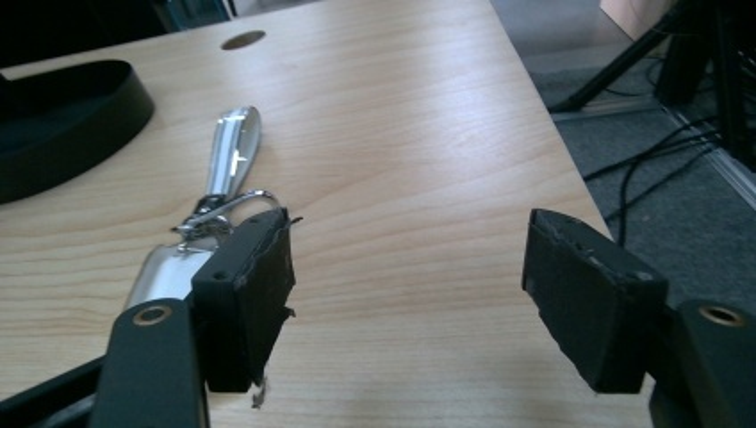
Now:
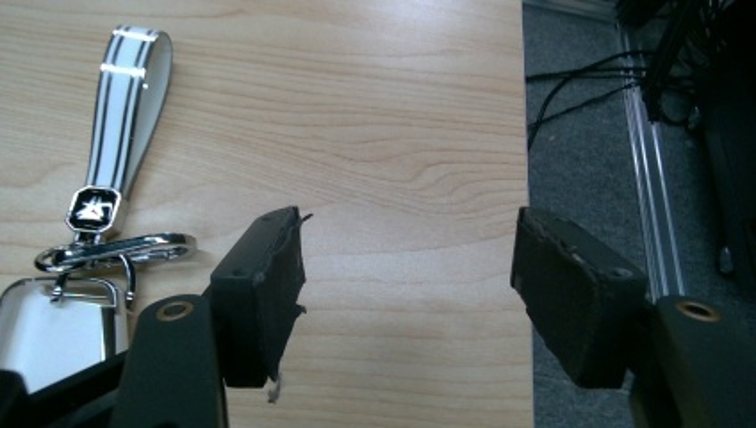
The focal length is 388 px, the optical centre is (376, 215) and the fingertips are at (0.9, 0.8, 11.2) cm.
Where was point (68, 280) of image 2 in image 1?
[191, 239]
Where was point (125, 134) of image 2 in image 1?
[231, 154]
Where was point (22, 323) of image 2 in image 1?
[159, 275]
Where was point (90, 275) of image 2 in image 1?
[206, 232]
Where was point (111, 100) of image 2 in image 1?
[223, 136]
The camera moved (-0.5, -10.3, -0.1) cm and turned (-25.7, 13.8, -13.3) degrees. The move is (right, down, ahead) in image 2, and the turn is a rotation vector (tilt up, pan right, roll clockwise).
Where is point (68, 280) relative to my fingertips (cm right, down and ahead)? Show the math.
Match in image 1: (191, 239)
Lens distortion: small
Without the rotation = (191, 239) rotated by (25.7, -13.8, 13.3) degrees = (49, -28)
Disparity in y = -28 − 280 = -308 px
Pixels from centre = -28 − 215 = -243 px
Depth = (focal length × move down − pixels from centre × move ahead) ÷ disparity = (388 × (-10.3) − (-243) × (-0.1)) ÷ (-308) = (-3996.4 − 24.3) ÷ (-308) = -4020.7 ÷ (-308) = 13.1 cm
Right of the camera = (x − centre x) × depth ÷ focal length = (68 − 376) × 13.1 ÷ 388 = -10.4 cm
Down from the camera = (y − centre y) × depth ÷ focal length = (280 − 215) × 13.1 ÷ 388 = 2.2 cm
From the fingertips = (right, down, depth) − fingertips = (-10.4, 2.2, 13.1) − (0.9, 0.8, 11.2) = (-11.3, 1.4, 1.9) cm
Between the fingers? no
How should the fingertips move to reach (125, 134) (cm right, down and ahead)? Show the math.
Match in image 1: (231, 154)
Lens distortion: small
Without the rotation = (231, 154) rotated by (25.7, -13.8, 13.3) degrees = (108, -144)
Disparity in y = -144 − 134 = -278 px
Pixels from centre = -144 − 215 = -359 px
Depth = (focal length × move down − pixels from centre × move ahead) ÷ disparity = (388 × (-10.3) − (-359) × (-0.1)) ÷ (-278) = (-3996.4 − 35.9) ÷ (-278) = -4032.3 ÷ (-278) = 14.5 cm
Right of the camera = (x − centre x) × depth ÷ focal length = (125 − 376) × 14.5 ÷ 388 = -9.4 cm
Down from the camera = (y − centre y) × depth ÷ focal length = (134 − 215) × 14.5 ÷ 388 = -3.0 cm
From the fingertips = (right, down, depth) − fingertips = (-9.4, -3.0, 14.5) − (0.9, 0.8, 11.2) = (-10.3, -3.8, 3.3) cm
Between the fingers? no
